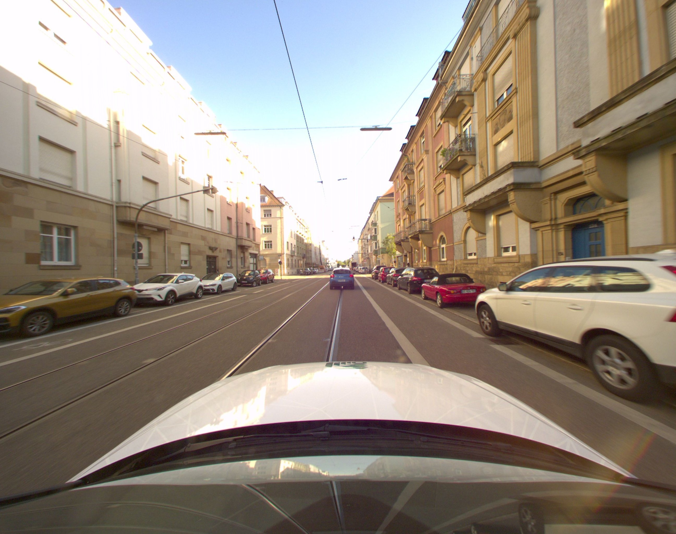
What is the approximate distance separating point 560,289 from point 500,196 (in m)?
8.11

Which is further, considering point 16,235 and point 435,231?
point 435,231

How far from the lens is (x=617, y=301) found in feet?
9.87

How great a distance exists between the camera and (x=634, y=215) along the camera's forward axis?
246 inches

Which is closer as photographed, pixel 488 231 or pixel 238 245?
pixel 488 231

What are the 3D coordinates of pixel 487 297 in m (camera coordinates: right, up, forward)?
(3.28, -0.70, 5.71)

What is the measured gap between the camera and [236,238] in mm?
29173

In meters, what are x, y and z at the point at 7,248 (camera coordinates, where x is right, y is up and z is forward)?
(-12.49, 0.62, 9.41)

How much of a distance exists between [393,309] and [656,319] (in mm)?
6755

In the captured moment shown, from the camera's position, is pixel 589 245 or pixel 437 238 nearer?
pixel 589 245

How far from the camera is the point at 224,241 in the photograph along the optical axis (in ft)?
86.3

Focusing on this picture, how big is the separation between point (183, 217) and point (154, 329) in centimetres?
1628

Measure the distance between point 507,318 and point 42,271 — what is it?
16732 millimetres

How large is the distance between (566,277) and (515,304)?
3.50ft

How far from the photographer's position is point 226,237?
26.8 meters

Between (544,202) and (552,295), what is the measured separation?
7.34 metres

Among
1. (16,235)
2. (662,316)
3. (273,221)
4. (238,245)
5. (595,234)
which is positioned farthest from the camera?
(273,221)

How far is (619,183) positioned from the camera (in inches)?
253

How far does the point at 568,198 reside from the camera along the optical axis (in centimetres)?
861

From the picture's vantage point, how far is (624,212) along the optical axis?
6.63 m

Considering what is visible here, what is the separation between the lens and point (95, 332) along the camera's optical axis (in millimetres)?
6878

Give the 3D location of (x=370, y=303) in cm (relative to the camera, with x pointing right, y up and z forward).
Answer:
(114, -156, 1046)

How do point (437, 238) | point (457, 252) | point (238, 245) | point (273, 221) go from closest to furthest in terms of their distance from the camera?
point (457, 252), point (437, 238), point (238, 245), point (273, 221)
